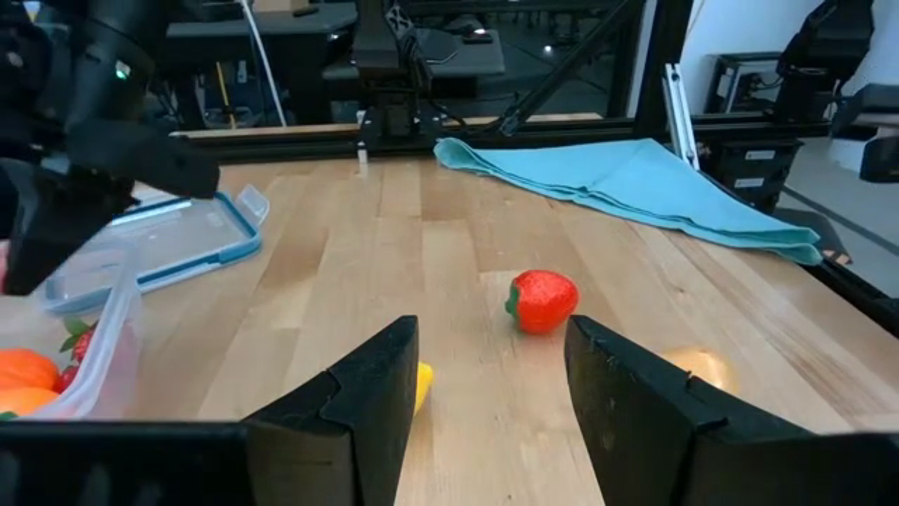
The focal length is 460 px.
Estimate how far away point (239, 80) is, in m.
2.241
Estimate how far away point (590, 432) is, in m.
0.089
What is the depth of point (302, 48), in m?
0.867
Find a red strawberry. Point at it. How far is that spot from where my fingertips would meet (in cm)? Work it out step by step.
Where the fingertips would meet: at (496, 337), depth ≈ 11.0 cm
Red strawberry: at (541, 301), depth ≈ 30.1 cm
Forward = object depth - fingertip depth = 30.1 - 11.0 = 19.1 cm
Right of the fingertips ≈ 4.8 cm
Down from the fingertips ≈ 1.0 cm
Straight-line distance = sqrt(forward^2 + right^2 + down^2) = sqrt(19.1^2 + 4.8^2 + 1.0^2) = 19.7 cm
